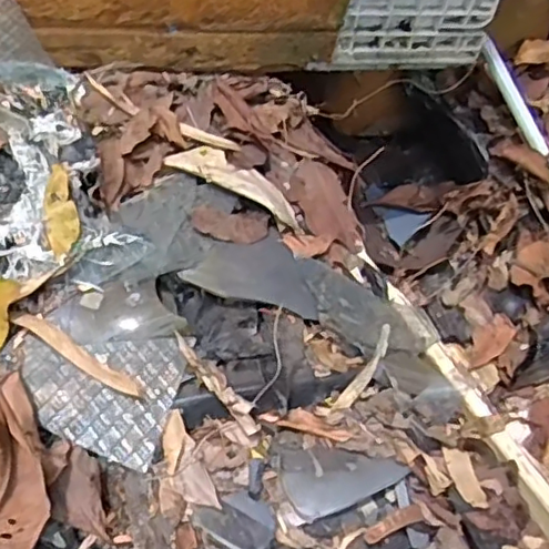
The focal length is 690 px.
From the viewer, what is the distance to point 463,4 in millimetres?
870

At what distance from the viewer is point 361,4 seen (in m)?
0.84

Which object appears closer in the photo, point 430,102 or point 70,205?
point 70,205

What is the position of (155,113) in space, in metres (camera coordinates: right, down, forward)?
(-0.132, -0.179, 0.751)

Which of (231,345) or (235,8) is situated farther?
(235,8)

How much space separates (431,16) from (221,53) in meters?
0.28

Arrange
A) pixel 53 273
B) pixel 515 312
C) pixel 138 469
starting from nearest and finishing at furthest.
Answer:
pixel 138 469, pixel 53 273, pixel 515 312

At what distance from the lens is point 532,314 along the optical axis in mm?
1141

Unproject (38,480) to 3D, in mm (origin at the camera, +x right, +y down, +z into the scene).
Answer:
(-187, 162, 549)

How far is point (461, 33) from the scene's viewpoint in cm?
90.4

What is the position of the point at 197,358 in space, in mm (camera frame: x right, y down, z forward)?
(-72, 78, 646)

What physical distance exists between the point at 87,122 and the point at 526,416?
80.8cm

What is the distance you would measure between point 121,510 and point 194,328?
0.17m

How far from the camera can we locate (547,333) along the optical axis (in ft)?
3.70

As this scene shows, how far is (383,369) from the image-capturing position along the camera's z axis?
0.67 m

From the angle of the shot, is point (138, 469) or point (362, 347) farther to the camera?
point (362, 347)

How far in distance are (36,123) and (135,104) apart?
129 mm

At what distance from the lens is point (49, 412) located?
0.61 metres

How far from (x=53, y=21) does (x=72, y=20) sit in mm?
21

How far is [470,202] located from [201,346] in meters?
0.69

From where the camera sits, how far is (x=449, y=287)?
1175mm

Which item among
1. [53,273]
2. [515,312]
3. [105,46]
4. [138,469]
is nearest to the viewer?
[138,469]

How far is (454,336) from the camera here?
3.723 ft
